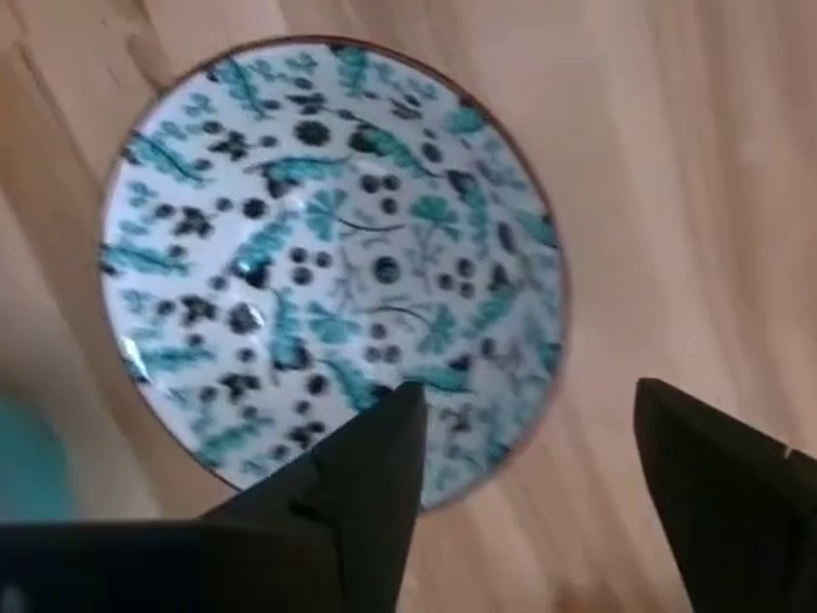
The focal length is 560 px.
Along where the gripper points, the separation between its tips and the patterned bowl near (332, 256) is 8.6 centimetres.
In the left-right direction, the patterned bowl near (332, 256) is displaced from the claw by 6.3 centimetres left.
